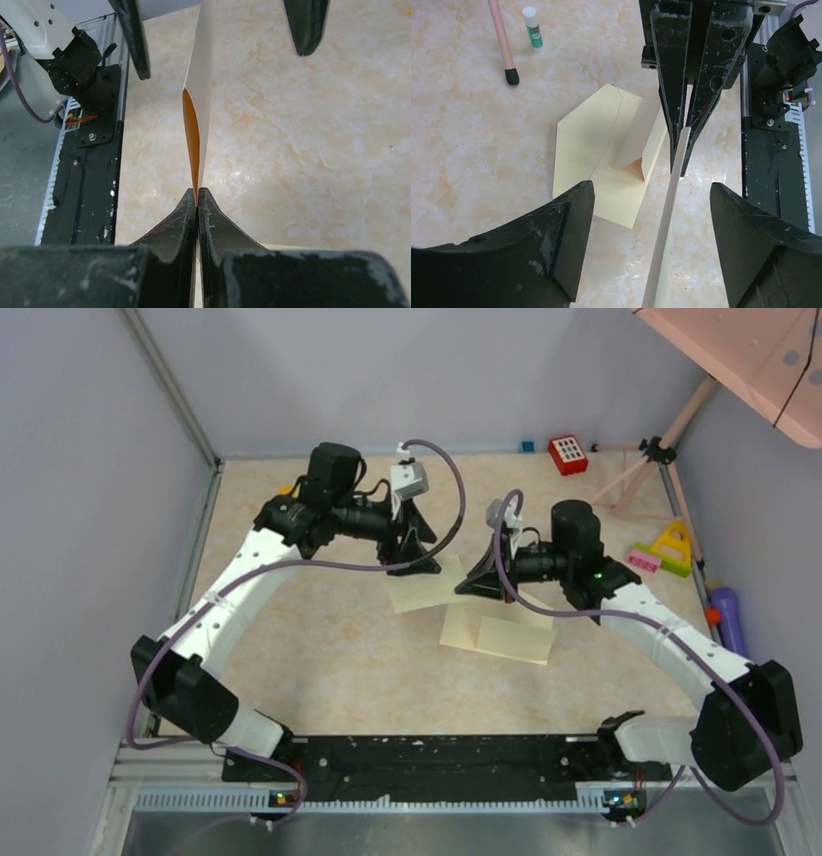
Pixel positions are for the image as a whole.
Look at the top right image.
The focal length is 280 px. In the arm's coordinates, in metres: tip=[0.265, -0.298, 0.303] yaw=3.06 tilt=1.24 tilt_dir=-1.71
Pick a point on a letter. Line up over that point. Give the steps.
Letter: at (591, 147)
Spot straight below the gripper: (620, 236)
Offset right in the picture ≈ -0.051 m
Offset up in the picture ≈ 0.135 m
Picture right, in the arm's axes = (cos(yaw), sin(yaw)) = (cos(3.06), sin(3.06)) = (-0.997, 0.082)
Picture up, in the arm's axes = (-sin(yaw), cos(yaw)) = (-0.082, -0.997)
Move = offset right * picture right + offset up * picture up = -0.051 * (-0.997, 0.082) + 0.135 * (-0.082, -0.997) = (0.040, -0.139) m
Goal = tip + move = (0.265, -0.298) + (0.040, -0.139) = (0.305, -0.437) m
Distance to move = sqrt(0.040^2 + (-0.139)^2) = 0.145 m
Lined up before moving (within 0.02 m)? 0.145 >= 0.02, so no
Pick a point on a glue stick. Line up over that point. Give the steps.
Glue stick: at (532, 27)
Spot straight below the gripper: (620, 236)
Offset right in the picture ≈ -0.153 m
Offset up in the picture ≈ 0.306 m
Picture right, in the arm's axes = (cos(yaw), sin(yaw)) = (cos(3.06), sin(3.06)) = (-0.997, 0.082)
Picture up, in the arm's axes = (-sin(yaw), cos(yaw)) = (-0.082, -0.997)
Move = offset right * picture right + offset up * picture up = -0.153 * (-0.997, 0.082) + 0.306 * (-0.082, -0.997) = (0.127, -0.318) m
Goal = tip + move = (0.265, -0.298) + (0.127, -0.318) = (0.392, -0.616) m
Distance to move = sqrt(0.127^2 + (-0.318)^2) = 0.342 m
Lined up before moving (within 0.02 m)? 0.342 >= 0.02, so no
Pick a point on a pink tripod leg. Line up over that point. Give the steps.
Pink tripod leg: at (501, 38)
Spot straight below the gripper: (620, 236)
Offset right in the picture ≈ -0.194 m
Offset up in the picture ≈ 0.279 m
Picture right, in the arm's axes = (cos(yaw), sin(yaw)) = (cos(3.06), sin(3.06)) = (-0.997, 0.082)
Picture up, in the arm's axes = (-sin(yaw), cos(yaw)) = (-0.082, -0.997)
Move = offset right * picture right + offset up * picture up = -0.194 * (-0.997, 0.082) + 0.279 * (-0.082, -0.997) = (0.171, -0.294) m
Goal = tip + move = (0.265, -0.298) + (0.171, -0.294) = (0.436, -0.592) m
Distance to move = sqrt(0.171^2 + (-0.294)^2) = 0.340 m
Lined up before moving (within 0.02 m)? 0.340 >= 0.02, so no
